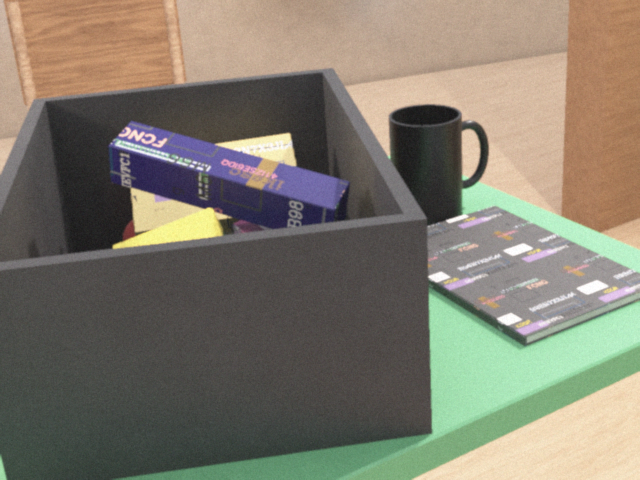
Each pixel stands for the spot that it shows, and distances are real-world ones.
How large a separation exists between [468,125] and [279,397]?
46.7 centimetres

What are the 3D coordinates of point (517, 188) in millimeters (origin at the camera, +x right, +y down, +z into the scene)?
(652, -170, 3252)

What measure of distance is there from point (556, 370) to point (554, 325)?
0.056 m

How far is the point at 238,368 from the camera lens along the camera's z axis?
2.193 feet

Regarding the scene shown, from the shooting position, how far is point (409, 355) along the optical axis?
2.243 feet

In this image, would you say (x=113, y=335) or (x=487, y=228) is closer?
(x=113, y=335)

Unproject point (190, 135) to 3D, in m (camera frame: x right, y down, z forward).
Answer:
(-0.131, -0.106, 0.999)

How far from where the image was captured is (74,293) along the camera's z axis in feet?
2.063

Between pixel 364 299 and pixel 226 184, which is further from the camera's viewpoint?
pixel 226 184

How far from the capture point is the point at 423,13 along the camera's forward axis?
4.481m

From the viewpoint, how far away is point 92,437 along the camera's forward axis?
0.674m

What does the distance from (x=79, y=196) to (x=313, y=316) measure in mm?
434

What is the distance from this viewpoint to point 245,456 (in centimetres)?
69.8

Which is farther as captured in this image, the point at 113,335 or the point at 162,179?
the point at 162,179

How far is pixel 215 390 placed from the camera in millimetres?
673

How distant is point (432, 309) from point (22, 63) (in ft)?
6.100

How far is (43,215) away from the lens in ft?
2.876
